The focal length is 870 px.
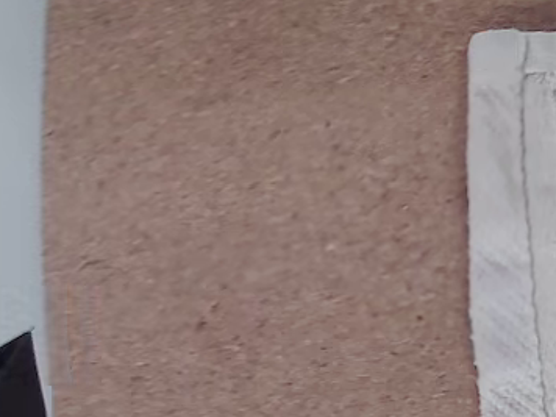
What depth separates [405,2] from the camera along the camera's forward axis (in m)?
0.196

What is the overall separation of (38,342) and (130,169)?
4.5 cm

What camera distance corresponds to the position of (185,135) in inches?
7.62

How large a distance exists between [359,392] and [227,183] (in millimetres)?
54

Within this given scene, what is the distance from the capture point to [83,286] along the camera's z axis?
18.9cm

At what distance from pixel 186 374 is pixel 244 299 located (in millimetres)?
20

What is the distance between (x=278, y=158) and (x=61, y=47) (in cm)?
6.2

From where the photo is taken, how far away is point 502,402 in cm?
17.4

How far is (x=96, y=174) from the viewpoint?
194mm

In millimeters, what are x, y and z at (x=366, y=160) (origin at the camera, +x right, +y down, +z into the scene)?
(19, -11, 188)

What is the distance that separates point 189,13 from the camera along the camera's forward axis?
20.0cm

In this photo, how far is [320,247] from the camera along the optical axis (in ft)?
0.607

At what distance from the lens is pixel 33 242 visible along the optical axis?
19.4 centimetres

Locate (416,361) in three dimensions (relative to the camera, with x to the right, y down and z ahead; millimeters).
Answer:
(29, 32, 178)

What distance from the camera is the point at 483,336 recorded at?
0.582ft

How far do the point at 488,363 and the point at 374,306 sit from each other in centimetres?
2.7

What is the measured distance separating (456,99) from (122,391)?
0.323 ft

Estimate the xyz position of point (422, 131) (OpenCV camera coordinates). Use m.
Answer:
(0.032, -0.017, 0.188)
